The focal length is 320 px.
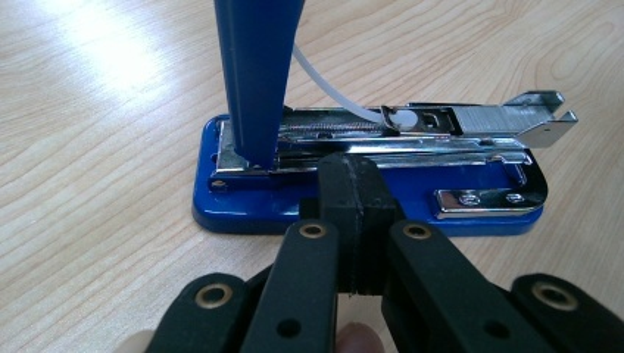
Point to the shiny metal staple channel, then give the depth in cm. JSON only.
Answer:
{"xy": [420, 146], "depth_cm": 11.0}

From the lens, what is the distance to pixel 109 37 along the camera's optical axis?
169 mm

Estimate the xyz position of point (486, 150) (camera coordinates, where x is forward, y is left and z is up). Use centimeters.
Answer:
(11.4, -6.3, 0.9)

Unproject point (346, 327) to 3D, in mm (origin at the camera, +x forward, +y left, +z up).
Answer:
(94, -10, -44)

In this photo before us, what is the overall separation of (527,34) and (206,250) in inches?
9.44

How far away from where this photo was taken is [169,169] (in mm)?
126

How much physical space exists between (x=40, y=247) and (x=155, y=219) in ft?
0.12

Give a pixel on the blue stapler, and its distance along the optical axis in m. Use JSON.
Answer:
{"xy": [414, 200], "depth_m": 0.117}

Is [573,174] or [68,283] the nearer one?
[68,283]

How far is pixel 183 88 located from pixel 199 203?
2.83 inches

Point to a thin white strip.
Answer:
(327, 87)

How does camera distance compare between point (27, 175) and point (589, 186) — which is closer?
point (27, 175)

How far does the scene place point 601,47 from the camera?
0.21 meters

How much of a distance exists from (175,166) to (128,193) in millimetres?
19

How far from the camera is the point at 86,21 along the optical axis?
175 mm

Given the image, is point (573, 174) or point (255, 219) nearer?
point (255, 219)

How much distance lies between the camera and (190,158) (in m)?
0.13

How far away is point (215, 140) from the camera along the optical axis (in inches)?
4.80

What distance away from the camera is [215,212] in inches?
4.21

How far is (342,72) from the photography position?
17.1cm
